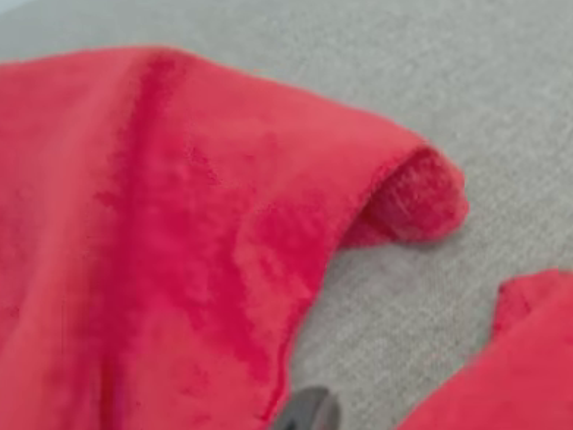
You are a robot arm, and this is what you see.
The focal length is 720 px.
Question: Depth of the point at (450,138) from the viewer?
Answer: 18.8 centimeters

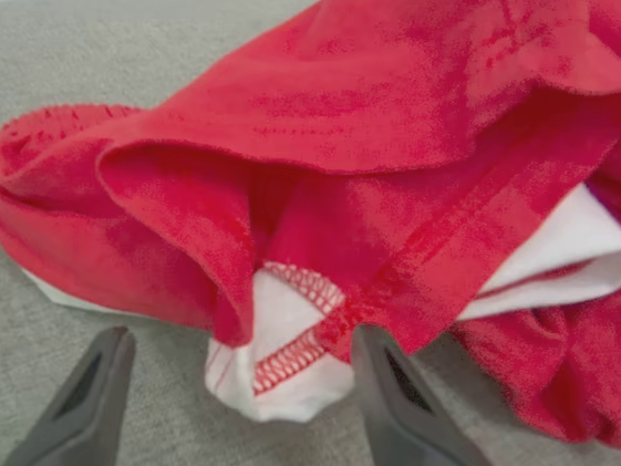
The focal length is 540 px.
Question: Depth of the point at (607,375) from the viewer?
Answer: 12.8 centimeters

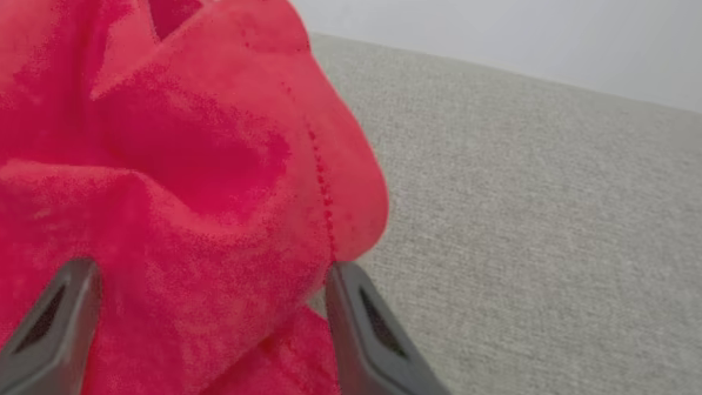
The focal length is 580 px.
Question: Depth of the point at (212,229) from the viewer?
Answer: 9.7 centimeters

